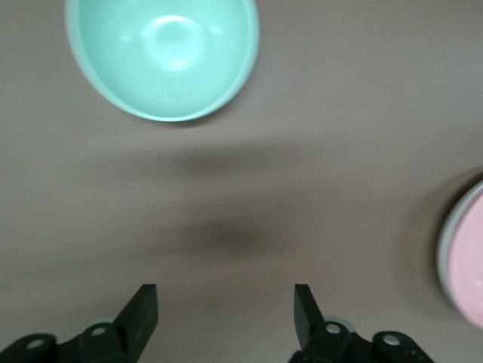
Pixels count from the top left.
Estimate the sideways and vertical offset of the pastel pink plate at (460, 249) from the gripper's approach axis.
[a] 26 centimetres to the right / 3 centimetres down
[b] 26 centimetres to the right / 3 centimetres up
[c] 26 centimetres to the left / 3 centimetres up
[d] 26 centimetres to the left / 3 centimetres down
a
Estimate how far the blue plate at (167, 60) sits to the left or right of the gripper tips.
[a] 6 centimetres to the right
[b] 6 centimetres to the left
b
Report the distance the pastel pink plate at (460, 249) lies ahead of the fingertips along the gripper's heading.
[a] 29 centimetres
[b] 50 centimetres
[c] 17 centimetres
c
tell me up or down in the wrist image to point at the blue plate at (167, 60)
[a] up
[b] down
a
